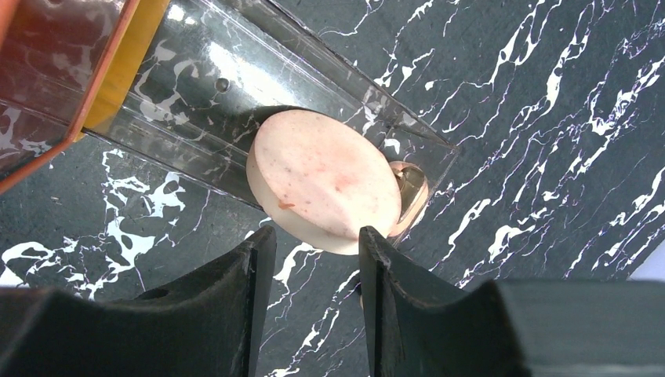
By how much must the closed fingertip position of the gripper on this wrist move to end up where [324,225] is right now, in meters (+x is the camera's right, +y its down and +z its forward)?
(0.004, -0.002, 0.010)

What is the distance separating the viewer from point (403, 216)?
0.686ft

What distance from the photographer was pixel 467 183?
11.10 inches

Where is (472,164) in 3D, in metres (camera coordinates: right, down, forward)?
(0.114, -0.022, 0.277)

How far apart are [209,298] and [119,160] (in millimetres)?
155

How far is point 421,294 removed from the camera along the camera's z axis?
7.3 cm

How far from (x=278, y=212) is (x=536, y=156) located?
0.25 m

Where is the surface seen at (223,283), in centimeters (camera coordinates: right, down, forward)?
(-2.7, 2.2, 8.2)

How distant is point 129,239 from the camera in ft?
0.67

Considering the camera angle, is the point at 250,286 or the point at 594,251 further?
the point at 594,251

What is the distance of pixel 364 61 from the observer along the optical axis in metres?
0.22

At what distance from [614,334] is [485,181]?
0.28m

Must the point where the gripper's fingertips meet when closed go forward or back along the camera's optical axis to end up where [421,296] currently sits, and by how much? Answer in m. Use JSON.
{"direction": "back", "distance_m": 0.079}

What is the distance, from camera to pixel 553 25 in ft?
0.84

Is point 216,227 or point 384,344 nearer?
point 384,344

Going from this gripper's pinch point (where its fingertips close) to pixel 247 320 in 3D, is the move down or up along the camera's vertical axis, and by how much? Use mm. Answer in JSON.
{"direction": "down", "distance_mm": 19}

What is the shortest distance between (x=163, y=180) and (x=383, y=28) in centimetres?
16.3

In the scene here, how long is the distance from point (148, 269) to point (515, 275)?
1.102ft

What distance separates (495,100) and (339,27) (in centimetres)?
13.8

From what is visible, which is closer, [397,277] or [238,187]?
[397,277]

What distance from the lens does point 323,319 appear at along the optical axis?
0.28 metres

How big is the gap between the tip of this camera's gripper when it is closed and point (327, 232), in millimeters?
12

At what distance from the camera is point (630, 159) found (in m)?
0.35

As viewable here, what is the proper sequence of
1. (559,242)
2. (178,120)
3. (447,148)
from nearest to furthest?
(178,120)
(447,148)
(559,242)

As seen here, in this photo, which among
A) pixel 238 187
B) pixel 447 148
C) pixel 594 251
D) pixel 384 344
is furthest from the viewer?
pixel 594 251

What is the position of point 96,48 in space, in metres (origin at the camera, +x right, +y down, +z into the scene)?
(-0.116, -0.071, 0.166)

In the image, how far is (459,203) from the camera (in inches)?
11.28
